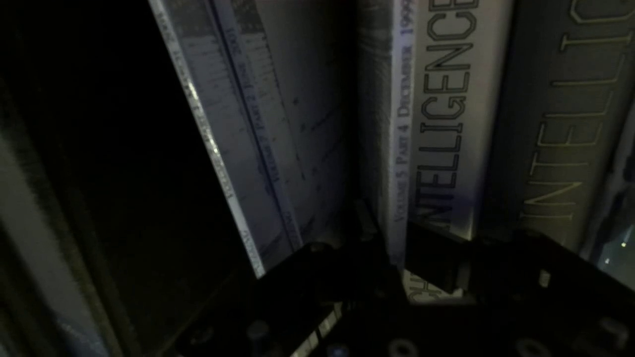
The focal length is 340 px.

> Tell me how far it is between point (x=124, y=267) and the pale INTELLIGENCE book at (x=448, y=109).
The distance is about 5 inches.
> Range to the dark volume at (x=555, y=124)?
About 5 inches from the camera.
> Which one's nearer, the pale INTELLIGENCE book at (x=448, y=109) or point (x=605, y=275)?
Point (x=605, y=275) is closer to the camera.
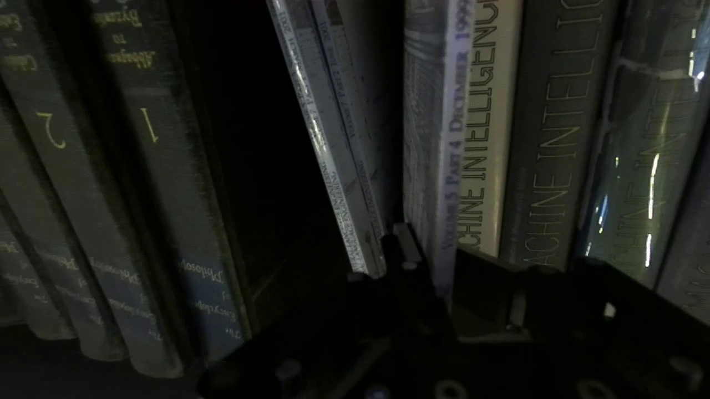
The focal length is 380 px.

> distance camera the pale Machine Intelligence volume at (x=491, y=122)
That's 8 inches.
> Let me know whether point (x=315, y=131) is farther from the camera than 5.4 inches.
Yes.
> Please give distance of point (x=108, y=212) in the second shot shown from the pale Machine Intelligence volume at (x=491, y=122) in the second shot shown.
Roughly 8 inches.
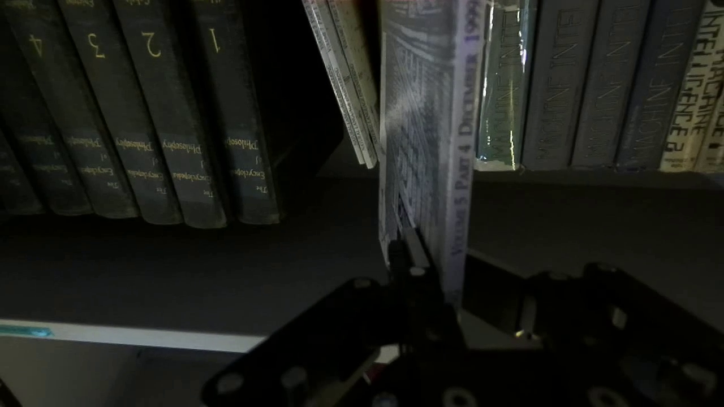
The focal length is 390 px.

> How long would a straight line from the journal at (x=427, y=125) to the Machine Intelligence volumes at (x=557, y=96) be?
Just about 10 inches.
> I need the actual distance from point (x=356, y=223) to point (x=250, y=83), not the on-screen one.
My estimate is 9 inches.
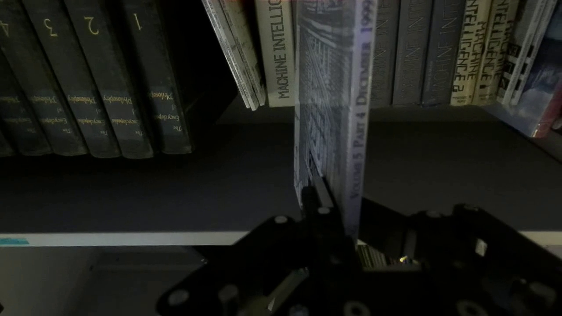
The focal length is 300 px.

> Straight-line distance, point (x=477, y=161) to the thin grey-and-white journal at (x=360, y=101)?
19 inches
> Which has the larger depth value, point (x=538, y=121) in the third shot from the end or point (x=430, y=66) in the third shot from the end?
point (x=538, y=121) in the third shot from the end
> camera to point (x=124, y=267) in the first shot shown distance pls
It's about 5 inches away.
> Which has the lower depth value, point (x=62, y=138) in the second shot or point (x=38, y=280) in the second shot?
Point (x=62, y=138) in the second shot is closer to the camera.
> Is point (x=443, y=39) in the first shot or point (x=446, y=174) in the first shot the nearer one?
I'd say point (x=443, y=39) in the first shot.
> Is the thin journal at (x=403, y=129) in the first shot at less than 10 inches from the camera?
Yes.
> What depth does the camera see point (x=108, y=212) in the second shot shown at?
Estimated at 7 inches.
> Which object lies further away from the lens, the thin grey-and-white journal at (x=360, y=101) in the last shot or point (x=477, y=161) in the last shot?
My answer is point (x=477, y=161) in the last shot.
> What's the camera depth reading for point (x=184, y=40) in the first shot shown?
4 inches, roughly.
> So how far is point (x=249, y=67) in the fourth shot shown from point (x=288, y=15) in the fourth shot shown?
Around 3 inches.
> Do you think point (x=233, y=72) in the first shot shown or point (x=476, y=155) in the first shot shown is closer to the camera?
Point (x=233, y=72) in the first shot shown is the nearer one.
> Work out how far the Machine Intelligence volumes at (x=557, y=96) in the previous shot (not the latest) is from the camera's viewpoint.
13 inches or so.
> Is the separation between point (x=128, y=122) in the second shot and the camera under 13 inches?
Yes.
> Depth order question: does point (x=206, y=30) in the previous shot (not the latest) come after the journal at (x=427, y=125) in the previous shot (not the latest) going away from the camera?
Yes.
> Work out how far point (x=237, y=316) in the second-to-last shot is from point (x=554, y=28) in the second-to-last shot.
Estimated: 14 inches.
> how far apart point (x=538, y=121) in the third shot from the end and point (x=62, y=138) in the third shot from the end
Approximately 9 inches.
